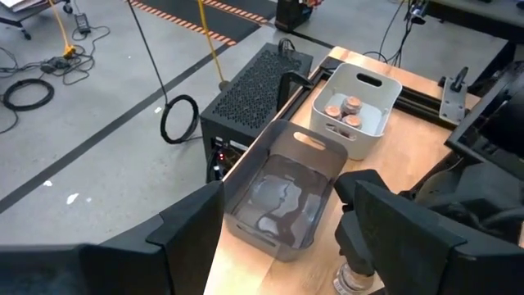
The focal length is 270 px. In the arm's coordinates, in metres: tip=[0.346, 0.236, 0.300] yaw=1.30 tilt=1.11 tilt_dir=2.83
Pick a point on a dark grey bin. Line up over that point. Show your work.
Dark grey bin: at (282, 192)
Going straight down, the gripper lands: below the picture
Gap right in the picture ≈ 0.042 m
Gap up in the picture ≈ 0.200 m
Picture right, in the arm's axes = (cos(yaw), sin(yaw)) = (cos(1.30), sin(1.30)) = (0.267, 0.964)
Picture up, in the arm's axes = (-sin(yaw), cos(yaw)) = (-0.964, 0.267)
Move = gap right * picture right + gap up * picture up = 0.042 * (0.267, 0.964) + 0.200 * (-0.964, 0.267) = (-0.182, 0.094) m
New position = tip + move = (0.346, 0.236) + (-0.182, 0.094) = (0.164, 0.330) m
Length of the move = sqrt((-0.182)^2 + 0.094^2) = 0.205 m
Lined up before the move (within 0.02 m)? 0.205 >= 0.02, so no
